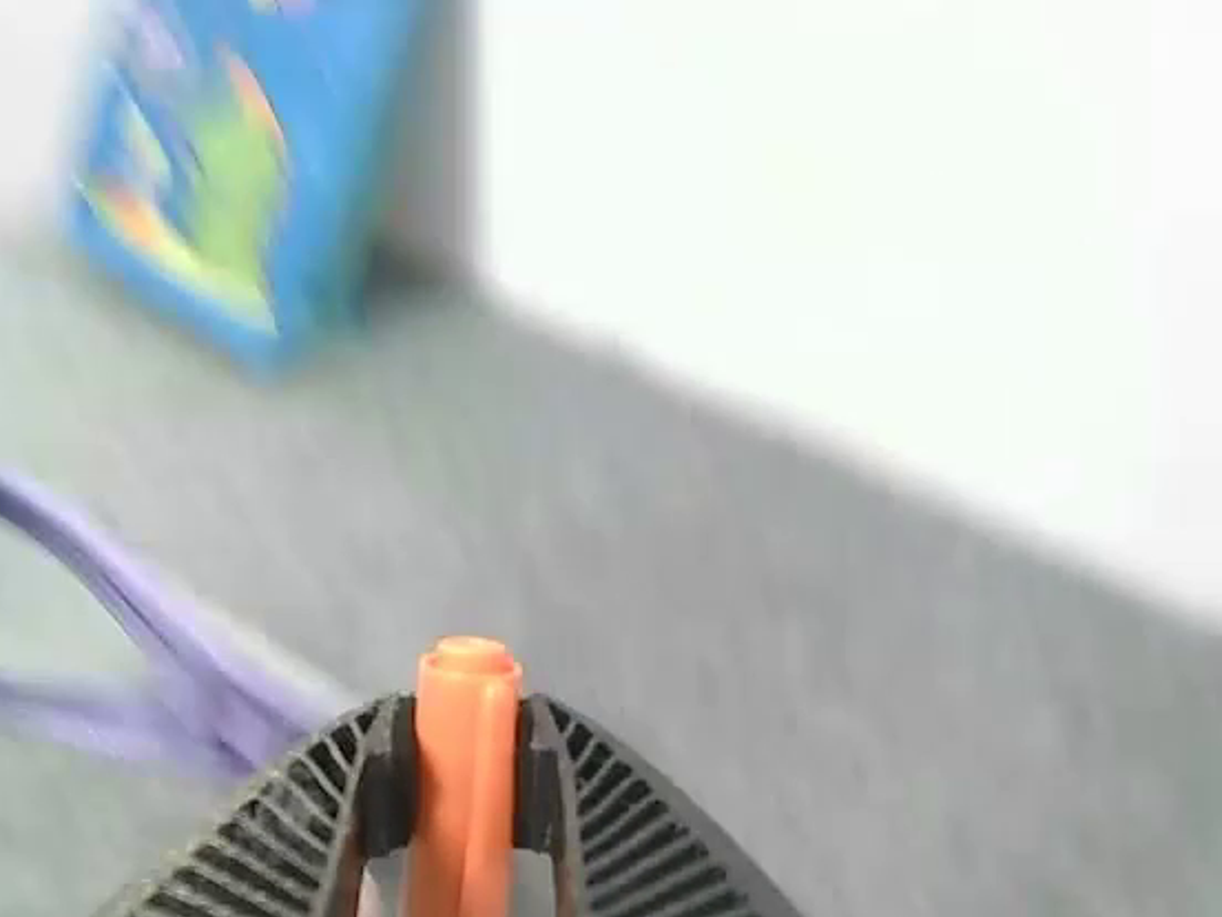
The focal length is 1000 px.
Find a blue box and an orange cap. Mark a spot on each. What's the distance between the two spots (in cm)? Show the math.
Blue box: at (226, 176), depth ≈ 55.0 cm
Orange cap: at (461, 796), depth ≈ 12.4 cm
Offset across the image ≈ 27.8 cm
Depth offset = 55.0 − 12.4 = 42.6 cm
Straight-line distance = √(offset across the image² + depth offset²) = √(27.8² + 42.6²) = 50.9 cm
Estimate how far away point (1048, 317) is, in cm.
42.2
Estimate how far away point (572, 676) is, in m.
0.41
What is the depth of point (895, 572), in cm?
45.9
